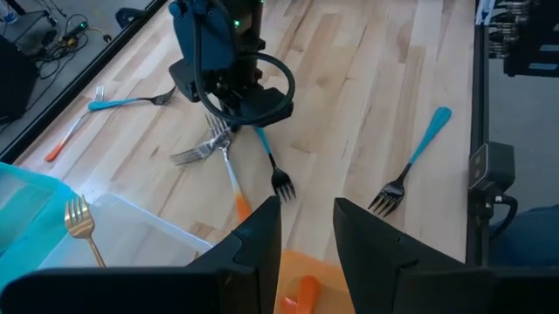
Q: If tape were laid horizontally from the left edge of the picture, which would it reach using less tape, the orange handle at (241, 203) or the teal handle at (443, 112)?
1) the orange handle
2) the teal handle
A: 1) the orange handle
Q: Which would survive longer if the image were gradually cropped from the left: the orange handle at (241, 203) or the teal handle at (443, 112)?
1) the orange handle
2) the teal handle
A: 2) the teal handle
